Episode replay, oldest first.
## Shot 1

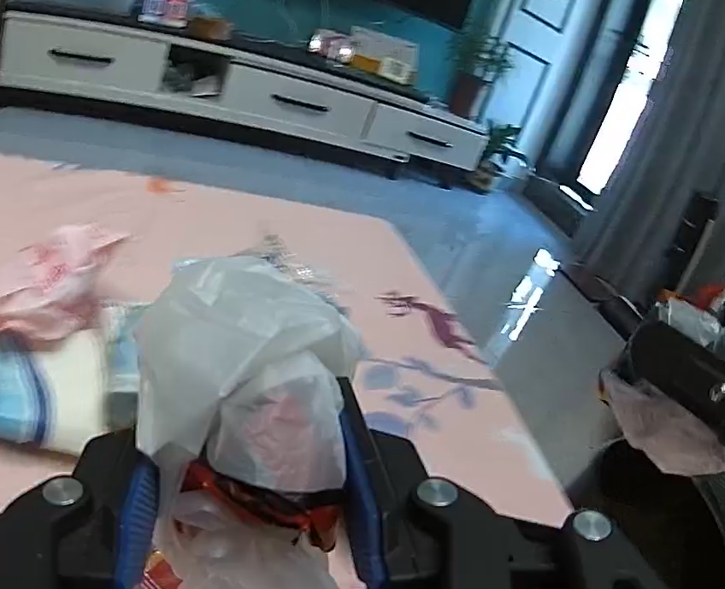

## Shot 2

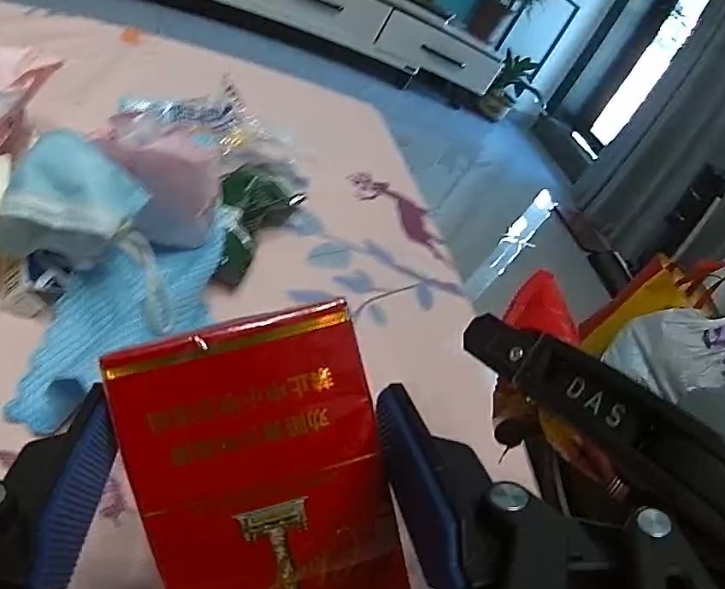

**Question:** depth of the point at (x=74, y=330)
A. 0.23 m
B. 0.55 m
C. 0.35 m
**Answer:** A.

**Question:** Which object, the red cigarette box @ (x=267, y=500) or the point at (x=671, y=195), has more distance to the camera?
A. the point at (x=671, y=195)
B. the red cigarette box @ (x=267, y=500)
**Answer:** A.

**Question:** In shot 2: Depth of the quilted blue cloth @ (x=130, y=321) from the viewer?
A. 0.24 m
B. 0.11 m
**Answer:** A.

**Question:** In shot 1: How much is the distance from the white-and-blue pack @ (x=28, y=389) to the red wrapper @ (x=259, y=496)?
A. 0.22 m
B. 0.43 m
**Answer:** A.

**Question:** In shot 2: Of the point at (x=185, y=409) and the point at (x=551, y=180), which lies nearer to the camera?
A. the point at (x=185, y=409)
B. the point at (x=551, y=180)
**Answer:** A.

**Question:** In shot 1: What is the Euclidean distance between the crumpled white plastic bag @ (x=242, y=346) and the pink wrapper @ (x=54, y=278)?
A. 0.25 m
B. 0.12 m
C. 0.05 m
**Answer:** A.

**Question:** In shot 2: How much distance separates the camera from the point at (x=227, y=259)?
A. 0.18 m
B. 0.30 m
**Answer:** B.

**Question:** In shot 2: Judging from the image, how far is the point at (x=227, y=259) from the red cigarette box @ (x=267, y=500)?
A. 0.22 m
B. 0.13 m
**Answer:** A.

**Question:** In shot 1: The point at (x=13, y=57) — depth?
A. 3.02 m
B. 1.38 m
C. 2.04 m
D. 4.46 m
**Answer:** B.

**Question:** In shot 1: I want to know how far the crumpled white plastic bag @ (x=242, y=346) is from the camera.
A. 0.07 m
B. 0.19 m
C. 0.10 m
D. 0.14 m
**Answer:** C.

